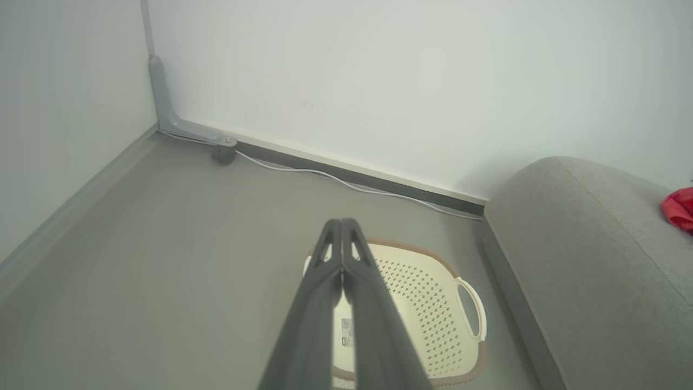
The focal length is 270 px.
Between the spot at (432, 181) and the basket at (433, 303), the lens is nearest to the basket at (433, 303).
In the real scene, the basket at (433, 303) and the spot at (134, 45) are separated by 809 mm, point to point.
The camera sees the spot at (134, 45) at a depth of 534 mm.
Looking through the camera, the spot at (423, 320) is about 530 mm away.
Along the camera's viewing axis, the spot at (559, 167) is 579 mm out.
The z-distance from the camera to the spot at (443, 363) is 450 mm.
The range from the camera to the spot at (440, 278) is 509 mm.
